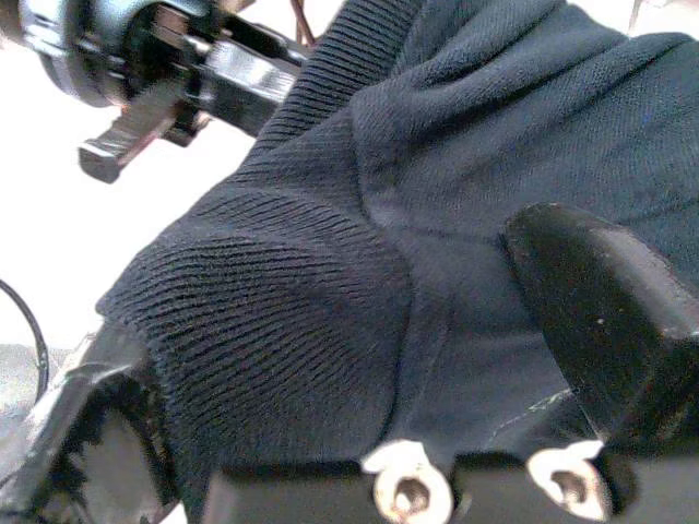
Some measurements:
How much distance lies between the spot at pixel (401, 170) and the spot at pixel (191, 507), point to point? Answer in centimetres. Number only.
7.4

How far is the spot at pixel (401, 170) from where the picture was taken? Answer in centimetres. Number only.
9.8

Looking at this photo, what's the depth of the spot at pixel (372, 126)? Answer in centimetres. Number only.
9.2

